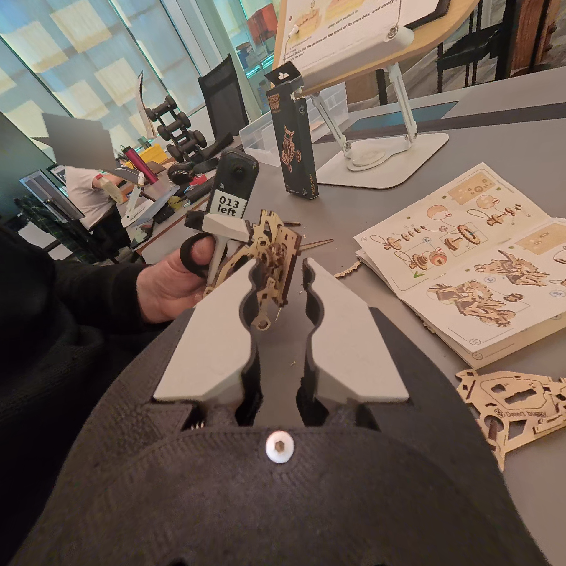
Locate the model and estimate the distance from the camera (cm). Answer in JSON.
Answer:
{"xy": [272, 260], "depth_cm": 15.4}

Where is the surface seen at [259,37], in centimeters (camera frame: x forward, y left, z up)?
(422.1, 41.7, 436.2)

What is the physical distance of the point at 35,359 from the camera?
21.1 cm

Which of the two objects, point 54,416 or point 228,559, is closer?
point 228,559

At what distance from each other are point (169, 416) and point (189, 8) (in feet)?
19.598

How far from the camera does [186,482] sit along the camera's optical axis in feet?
0.145

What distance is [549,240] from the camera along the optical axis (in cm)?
21.6

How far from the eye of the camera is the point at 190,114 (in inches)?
178.66

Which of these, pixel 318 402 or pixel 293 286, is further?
pixel 293 286

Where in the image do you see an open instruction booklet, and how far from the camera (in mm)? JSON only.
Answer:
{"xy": [478, 260], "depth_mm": 231}

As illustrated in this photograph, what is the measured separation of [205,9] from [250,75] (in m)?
1.043

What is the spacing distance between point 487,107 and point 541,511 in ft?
1.864

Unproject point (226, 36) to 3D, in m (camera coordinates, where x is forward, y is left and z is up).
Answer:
(4.039, 0.960, 4.189)

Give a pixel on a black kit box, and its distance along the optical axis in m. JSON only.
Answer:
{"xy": [294, 147], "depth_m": 0.428}

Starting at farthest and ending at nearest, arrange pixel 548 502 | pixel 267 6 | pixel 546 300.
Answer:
1. pixel 267 6
2. pixel 546 300
3. pixel 548 502

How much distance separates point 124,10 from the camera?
11.809 ft

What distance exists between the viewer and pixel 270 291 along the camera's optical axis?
0.152 metres

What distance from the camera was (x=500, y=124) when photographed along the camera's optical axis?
371mm

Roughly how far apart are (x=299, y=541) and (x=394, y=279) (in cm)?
24.6

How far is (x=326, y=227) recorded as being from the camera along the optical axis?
0.387 m

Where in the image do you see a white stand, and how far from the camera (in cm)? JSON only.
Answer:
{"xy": [383, 159], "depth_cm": 43.9}
